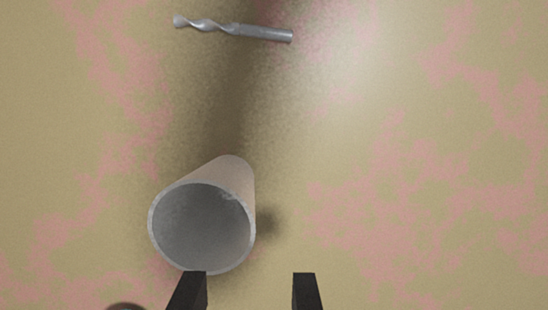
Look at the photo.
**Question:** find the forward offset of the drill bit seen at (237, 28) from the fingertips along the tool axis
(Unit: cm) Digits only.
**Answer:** 12.7

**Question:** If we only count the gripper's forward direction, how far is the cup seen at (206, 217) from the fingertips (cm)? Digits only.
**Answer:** 9.6

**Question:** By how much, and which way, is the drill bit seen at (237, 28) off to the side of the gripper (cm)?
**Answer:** 1.8 to the left

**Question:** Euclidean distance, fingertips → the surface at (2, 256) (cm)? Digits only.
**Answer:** 34.4

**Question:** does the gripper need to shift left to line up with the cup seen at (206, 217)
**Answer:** yes

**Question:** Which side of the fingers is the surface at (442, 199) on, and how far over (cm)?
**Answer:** 18.7 to the right

